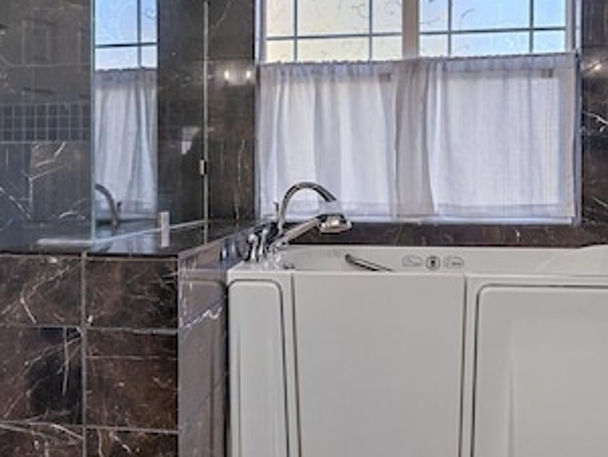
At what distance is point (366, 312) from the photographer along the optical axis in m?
1.88

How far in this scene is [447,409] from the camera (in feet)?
6.11

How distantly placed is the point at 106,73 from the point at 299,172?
1101 mm

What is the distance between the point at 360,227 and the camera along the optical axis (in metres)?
2.92

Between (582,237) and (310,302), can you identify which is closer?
(310,302)

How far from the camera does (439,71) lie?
2.86 m

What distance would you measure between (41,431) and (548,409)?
118cm

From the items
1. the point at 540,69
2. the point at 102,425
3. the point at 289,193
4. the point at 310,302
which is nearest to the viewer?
the point at 102,425

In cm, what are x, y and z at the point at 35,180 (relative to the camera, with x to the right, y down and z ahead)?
(-74, -13, 203)

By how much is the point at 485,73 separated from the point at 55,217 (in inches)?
67.7

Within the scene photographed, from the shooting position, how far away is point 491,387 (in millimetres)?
1847

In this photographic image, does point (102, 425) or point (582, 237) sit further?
point (582, 237)

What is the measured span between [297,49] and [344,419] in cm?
167

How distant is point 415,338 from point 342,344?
183 millimetres

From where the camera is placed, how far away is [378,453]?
189cm

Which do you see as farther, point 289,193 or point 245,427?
point 289,193

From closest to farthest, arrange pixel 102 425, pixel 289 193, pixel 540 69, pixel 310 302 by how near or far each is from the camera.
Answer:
pixel 102 425
pixel 310 302
pixel 289 193
pixel 540 69

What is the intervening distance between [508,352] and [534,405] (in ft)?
0.46

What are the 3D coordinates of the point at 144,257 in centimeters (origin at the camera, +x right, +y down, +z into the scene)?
(-34, 6, 157)

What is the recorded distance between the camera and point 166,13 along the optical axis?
98.5 inches

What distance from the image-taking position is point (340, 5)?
2988 mm

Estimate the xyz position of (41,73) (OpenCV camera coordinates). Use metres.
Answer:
(-0.73, -0.43, 2.03)

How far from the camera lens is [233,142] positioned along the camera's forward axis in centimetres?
301
